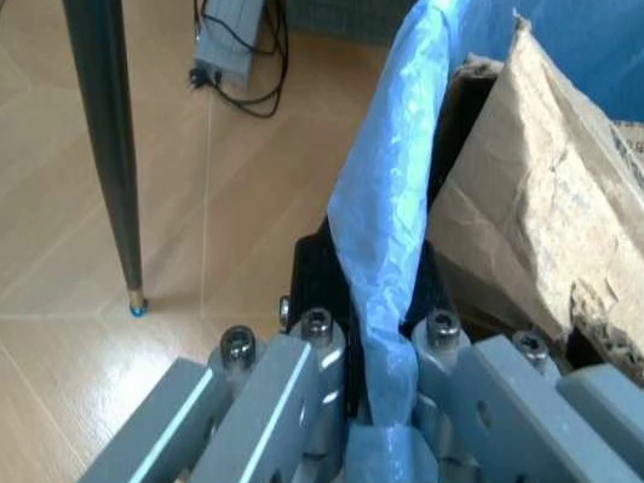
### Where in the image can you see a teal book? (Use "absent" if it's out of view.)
absent

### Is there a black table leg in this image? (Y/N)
Y

